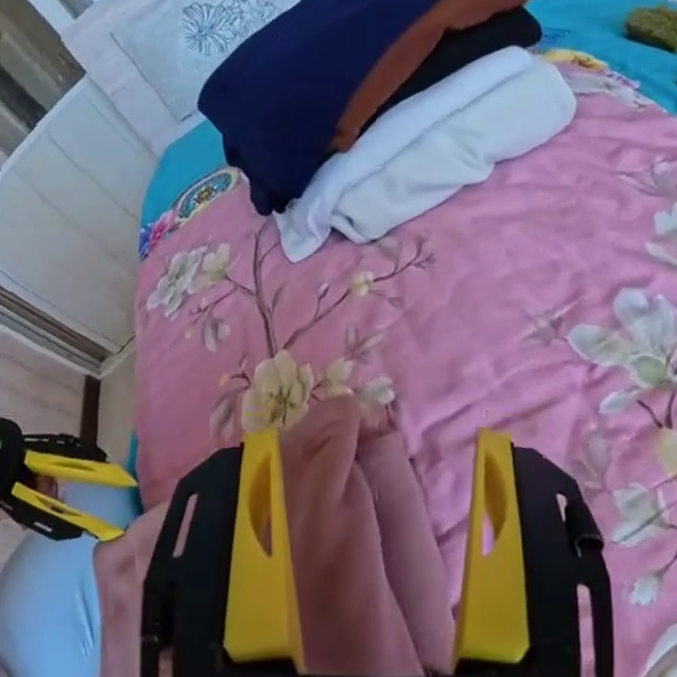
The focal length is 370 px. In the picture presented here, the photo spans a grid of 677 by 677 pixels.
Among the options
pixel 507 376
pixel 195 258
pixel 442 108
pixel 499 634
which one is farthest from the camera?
pixel 195 258

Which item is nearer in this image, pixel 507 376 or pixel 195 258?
pixel 507 376

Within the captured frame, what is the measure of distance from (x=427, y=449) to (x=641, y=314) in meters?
0.194

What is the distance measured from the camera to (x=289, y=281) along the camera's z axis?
0.372m

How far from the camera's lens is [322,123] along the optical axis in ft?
0.966

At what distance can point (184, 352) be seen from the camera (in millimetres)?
404

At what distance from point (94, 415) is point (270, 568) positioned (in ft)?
6.187

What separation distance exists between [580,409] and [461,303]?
4.77 inches

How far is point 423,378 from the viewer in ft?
0.856

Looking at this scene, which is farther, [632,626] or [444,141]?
[444,141]

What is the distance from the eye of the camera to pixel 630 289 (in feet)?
0.756

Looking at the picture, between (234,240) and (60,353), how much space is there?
1467 millimetres

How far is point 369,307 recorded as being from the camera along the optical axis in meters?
0.312

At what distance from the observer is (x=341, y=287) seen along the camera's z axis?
33.7 cm

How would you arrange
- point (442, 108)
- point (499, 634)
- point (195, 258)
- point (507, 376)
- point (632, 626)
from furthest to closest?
point (195, 258), point (442, 108), point (507, 376), point (632, 626), point (499, 634)

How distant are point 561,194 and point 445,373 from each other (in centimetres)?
21.5

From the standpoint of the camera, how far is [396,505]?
0.207 metres

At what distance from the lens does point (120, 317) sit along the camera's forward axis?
4.829ft

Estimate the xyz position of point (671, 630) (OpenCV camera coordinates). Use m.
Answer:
(0.199, 0.160, 0.108)

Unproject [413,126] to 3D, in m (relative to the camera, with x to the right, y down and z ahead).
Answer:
(0.061, -0.195, 0.309)

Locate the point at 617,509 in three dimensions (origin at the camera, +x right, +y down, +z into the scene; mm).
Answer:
(173, 96, 165)

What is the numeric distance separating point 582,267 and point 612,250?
34 millimetres
